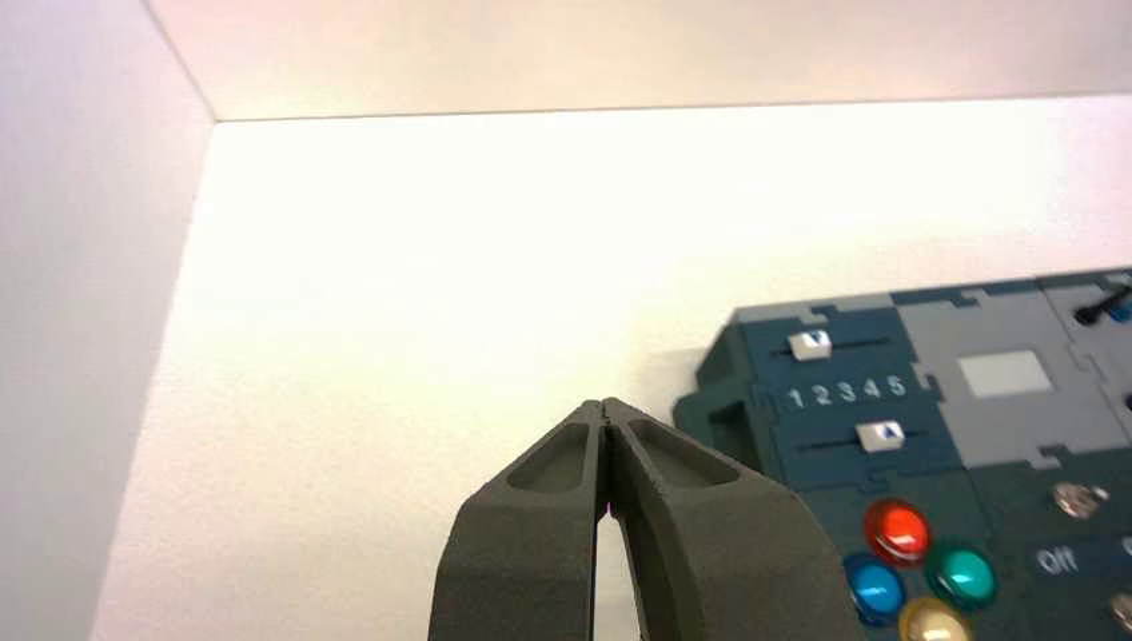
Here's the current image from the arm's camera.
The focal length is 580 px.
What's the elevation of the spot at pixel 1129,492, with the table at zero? 8.6 centimeters
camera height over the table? 39.0 centimeters
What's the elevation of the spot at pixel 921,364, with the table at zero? 8.6 centimeters
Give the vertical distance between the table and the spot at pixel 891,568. 9.2 centimeters
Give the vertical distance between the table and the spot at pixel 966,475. 8.6 centimeters
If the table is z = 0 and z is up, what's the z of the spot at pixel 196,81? 4.3 centimeters
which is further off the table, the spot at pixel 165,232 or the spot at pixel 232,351 the spot at pixel 165,232
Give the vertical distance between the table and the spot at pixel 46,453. 6.5 centimeters
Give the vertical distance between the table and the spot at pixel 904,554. 9.3 centimeters
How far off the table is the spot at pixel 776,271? 0.0 centimeters
